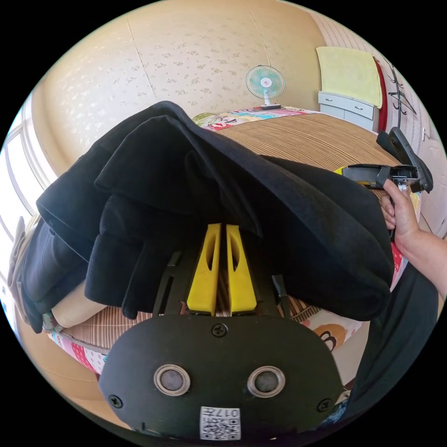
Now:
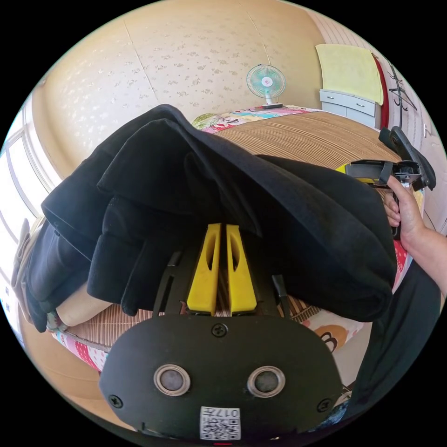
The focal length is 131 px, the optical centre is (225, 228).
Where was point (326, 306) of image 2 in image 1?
[326, 306]
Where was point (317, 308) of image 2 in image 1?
[316, 308]
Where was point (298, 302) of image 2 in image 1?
[298, 302]
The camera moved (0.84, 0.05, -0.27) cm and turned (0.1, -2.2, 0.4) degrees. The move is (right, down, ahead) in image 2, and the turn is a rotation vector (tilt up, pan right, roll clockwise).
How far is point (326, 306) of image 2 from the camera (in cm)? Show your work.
In image 1: (326, 306)
Lens distortion: too large to triangulate
Depth ~ 14.1 cm
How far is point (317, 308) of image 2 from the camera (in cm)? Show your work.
In image 1: (316, 308)
Lens distortion: too large to triangulate
Depth ~ 15.1 cm
